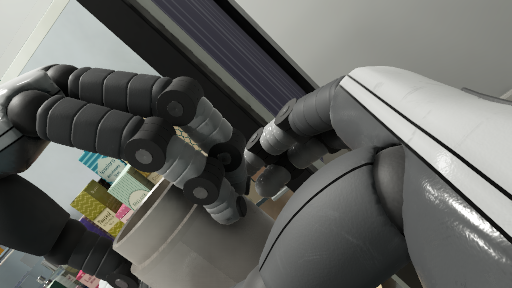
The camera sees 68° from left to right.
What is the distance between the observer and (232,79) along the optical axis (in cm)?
42.1

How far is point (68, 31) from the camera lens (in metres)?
0.80

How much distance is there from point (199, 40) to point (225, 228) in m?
0.38

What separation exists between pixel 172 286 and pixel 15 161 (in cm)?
7.9

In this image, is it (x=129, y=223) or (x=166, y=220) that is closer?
(x=166, y=220)

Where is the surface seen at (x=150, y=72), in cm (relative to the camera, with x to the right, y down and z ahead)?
(-23.0, -15.6, 82.7)

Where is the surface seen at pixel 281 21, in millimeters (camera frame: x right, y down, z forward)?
(106, -507, 1568)

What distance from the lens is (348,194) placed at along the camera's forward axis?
0.08 metres

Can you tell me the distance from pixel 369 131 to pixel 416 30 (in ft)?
5.40

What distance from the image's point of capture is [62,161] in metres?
0.94

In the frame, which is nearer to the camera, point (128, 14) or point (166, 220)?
point (166, 220)

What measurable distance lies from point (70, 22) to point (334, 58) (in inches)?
43.61

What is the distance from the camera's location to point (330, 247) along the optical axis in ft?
0.28

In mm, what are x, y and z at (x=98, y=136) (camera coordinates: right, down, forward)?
(-57, -3, 136)

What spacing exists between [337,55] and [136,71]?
1.02m

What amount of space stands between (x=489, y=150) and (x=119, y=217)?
817mm

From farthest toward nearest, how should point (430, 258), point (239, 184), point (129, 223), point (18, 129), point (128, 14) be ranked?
point (128, 14) → point (129, 223) → point (239, 184) → point (18, 129) → point (430, 258)

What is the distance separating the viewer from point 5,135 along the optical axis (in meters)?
0.14

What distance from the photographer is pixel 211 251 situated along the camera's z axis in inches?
6.13

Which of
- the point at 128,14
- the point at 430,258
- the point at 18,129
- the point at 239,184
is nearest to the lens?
the point at 430,258

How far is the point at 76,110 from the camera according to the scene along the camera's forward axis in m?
0.14

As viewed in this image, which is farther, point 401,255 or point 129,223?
point 129,223

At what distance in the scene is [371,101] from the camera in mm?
105
